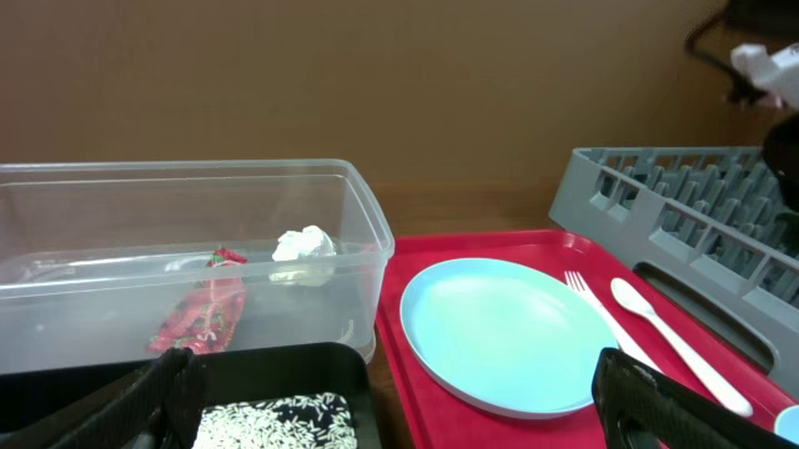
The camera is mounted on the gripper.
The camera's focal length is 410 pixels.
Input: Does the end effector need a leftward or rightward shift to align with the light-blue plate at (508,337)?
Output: right
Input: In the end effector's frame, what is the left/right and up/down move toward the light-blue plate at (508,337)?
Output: 9.5 cm right and 17.1 cm down
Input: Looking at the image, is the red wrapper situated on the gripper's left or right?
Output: left
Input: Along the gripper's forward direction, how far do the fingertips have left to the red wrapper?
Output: 12.9 cm
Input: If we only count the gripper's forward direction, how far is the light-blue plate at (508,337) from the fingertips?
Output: 20.4 cm
